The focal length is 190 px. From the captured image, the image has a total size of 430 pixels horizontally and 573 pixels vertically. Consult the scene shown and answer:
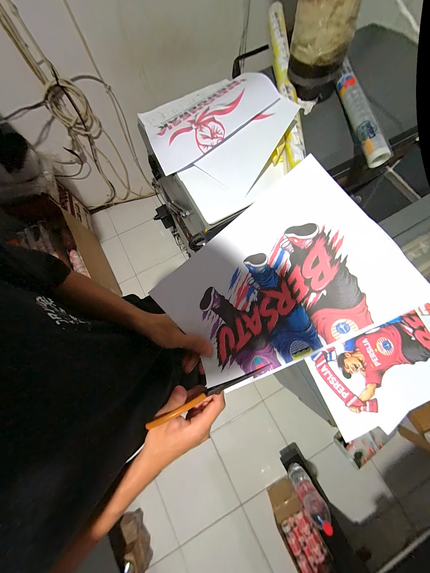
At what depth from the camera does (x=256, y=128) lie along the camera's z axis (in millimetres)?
431

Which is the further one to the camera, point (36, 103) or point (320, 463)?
point (320, 463)

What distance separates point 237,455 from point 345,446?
61.9cm

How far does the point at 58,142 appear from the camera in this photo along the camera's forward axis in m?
0.92

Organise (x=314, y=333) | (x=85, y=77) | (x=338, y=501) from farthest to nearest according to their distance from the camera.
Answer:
(x=338, y=501) > (x=85, y=77) > (x=314, y=333)

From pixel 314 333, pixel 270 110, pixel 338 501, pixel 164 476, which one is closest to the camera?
pixel 314 333

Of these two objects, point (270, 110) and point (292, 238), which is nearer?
point (292, 238)

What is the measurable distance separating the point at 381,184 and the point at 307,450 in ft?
4.76

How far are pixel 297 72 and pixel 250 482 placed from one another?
1.83 m

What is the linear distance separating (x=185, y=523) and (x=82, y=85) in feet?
7.55

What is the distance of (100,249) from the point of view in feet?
4.76

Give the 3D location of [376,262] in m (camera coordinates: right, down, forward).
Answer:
(0.181, -0.027, 0.210)

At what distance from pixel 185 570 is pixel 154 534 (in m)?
0.23

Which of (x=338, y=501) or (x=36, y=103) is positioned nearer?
(x=36, y=103)

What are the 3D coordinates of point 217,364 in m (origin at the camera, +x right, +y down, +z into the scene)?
(0.004, 0.124, 0.300)

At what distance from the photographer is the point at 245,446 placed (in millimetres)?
1182

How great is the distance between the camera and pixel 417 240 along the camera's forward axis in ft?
1.49

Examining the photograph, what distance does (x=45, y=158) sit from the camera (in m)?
0.99

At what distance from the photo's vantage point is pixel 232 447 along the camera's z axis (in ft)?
3.89

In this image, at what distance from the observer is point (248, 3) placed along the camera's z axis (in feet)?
3.28

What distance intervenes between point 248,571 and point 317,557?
463mm

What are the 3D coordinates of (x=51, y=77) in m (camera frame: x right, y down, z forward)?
(-0.611, -0.785, 0.704)

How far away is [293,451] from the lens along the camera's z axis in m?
1.06
